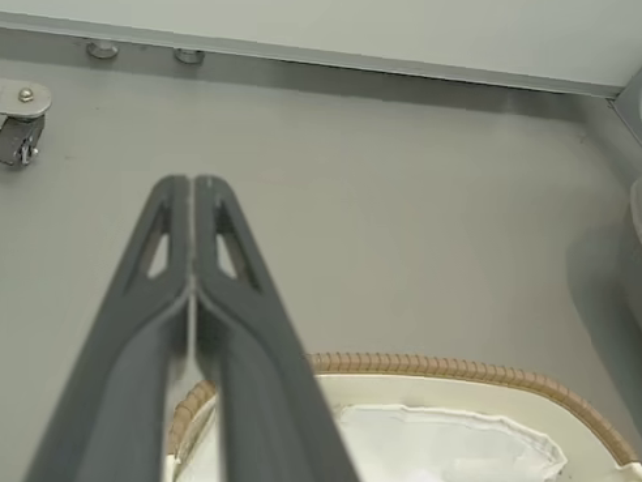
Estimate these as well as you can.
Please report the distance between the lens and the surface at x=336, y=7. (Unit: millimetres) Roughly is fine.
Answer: 681
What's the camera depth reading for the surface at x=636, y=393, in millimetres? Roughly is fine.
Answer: 684
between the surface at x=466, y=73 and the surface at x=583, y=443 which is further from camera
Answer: surface at x=466, y=73
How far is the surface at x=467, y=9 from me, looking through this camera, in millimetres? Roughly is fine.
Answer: 720
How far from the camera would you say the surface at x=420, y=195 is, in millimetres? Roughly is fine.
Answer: 752
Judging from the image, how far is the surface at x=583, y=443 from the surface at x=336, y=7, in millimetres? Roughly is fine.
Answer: 458
